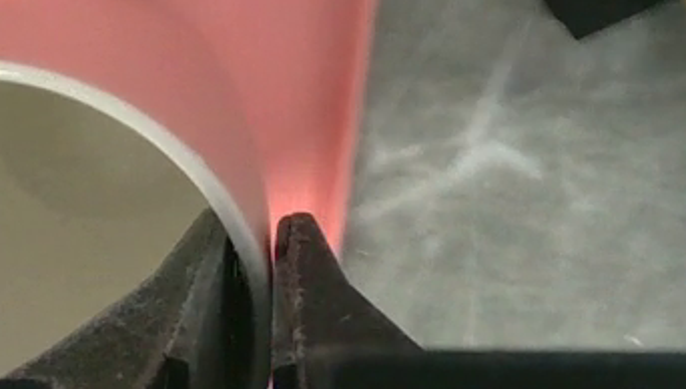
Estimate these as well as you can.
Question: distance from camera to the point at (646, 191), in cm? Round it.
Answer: 24 cm

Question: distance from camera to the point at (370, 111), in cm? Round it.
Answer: 23 cm

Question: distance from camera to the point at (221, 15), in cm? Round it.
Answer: 22 cm

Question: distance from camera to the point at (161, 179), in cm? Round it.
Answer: 21 cm

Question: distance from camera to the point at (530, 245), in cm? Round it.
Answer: 24 cm

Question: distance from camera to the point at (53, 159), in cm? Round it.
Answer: 20 cm

